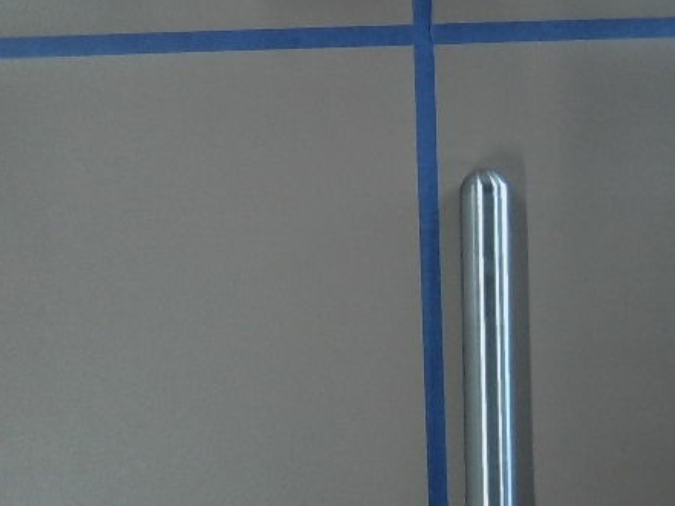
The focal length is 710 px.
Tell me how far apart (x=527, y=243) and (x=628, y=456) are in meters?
0.12

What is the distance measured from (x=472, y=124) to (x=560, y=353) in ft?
0.41

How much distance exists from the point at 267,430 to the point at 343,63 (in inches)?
7.34

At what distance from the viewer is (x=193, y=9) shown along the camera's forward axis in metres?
0.35

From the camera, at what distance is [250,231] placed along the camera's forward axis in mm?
355

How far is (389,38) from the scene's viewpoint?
352 mm

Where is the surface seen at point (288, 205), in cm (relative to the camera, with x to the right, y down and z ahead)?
(-2.4, -2.3, 35.4)

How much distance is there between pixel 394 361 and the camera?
356 mm

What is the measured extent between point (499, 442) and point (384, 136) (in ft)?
0.52

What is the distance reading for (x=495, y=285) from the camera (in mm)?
338

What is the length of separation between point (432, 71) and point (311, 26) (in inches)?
2.47

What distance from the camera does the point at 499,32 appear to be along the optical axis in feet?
1.15

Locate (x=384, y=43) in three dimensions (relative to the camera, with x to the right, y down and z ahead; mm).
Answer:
(23, -103, 352)

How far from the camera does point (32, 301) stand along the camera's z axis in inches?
14.03

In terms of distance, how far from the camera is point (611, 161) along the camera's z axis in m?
0.35

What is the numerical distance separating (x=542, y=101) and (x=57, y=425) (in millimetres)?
290

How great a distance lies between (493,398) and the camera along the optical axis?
1.108 feet

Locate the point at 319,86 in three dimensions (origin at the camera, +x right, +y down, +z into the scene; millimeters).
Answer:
(-9, -82, 353)
